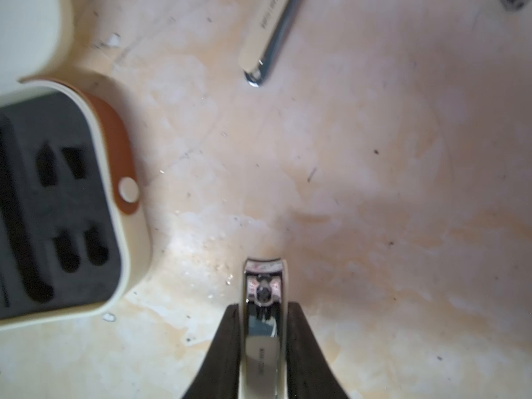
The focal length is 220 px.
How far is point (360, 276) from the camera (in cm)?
12.0
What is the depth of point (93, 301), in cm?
11.8
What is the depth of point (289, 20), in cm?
11.2
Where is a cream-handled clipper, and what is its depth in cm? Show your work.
Pixel: (273, 17)
Endpoints: (248, 31), (280, 44)
Size in pixels = √((280 − 248)² + (44 − 31)²) = 35 px
True size ≈ 1.7 cm
Distance = focal length × true size / size in pixels = 220 × 1.7 / 35 = 10.7 cm
